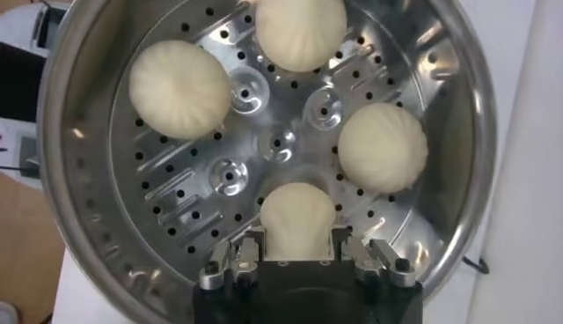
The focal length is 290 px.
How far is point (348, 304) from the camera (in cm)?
13.0
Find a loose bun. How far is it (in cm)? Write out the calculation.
Pixel: (179, 89)
Edge pixels: (155, 129), (205, 50)
Apparent span = √((205 − 155)² + (129 − 50)²) = 93 px
Physical span ≈ 7.0 cm
Distance from the camera = focal length × physical span ÷ apparent span = 290 × 7.0 ÷ 93 = 21.8 cm
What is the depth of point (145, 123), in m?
0.245
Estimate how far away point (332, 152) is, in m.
0.261
